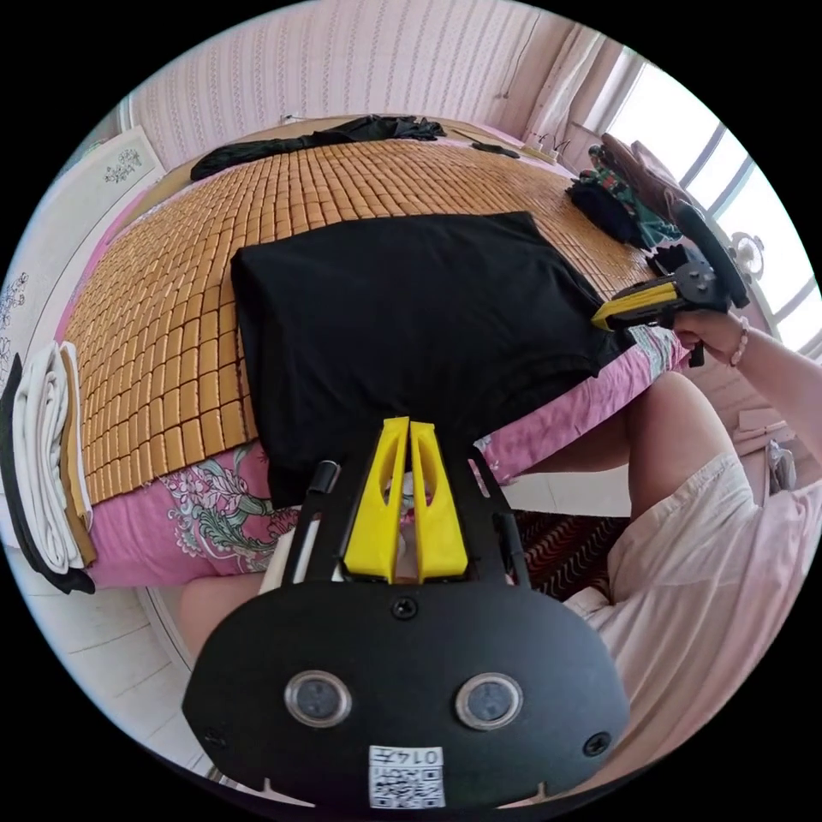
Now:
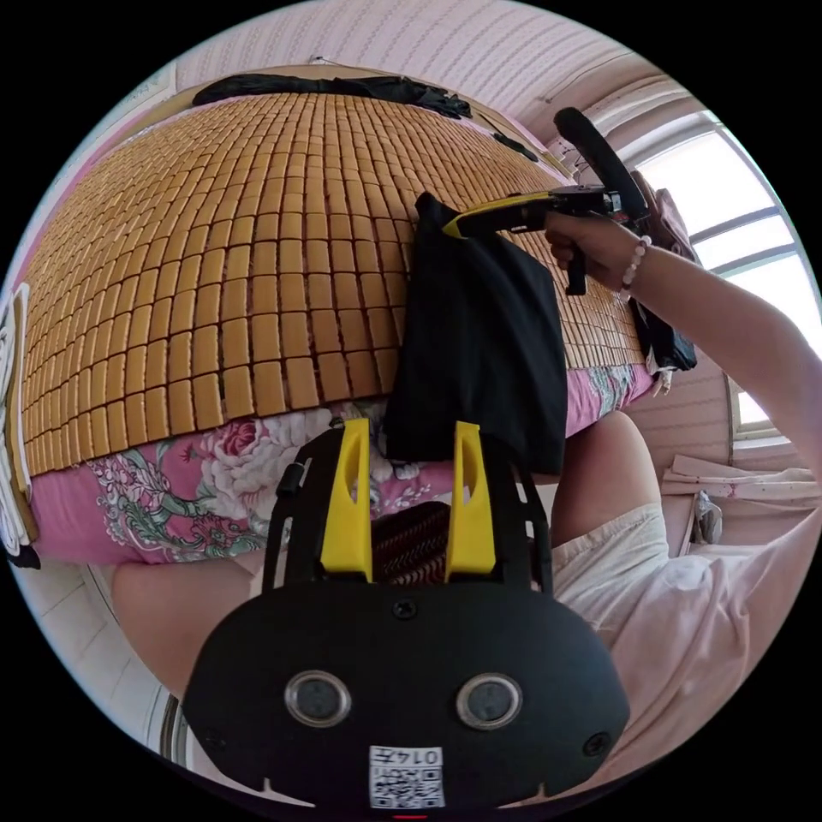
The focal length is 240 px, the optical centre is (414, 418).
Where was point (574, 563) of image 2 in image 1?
[667, 526]
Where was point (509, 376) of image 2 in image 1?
[553, 346]
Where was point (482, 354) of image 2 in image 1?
[523, 331]
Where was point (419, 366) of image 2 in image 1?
[469, 349]
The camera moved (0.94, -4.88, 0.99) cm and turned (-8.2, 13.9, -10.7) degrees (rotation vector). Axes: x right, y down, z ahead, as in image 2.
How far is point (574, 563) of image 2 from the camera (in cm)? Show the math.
In image 1: (667, 526)
Lens distortion: too large to triangulate
Depth by eye ≈ 25.3 cm
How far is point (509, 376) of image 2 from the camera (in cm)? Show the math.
In image 1: (553, 346)
Lens distortion: too large to triangulate
Depth by eye ≈ 26.5 cm
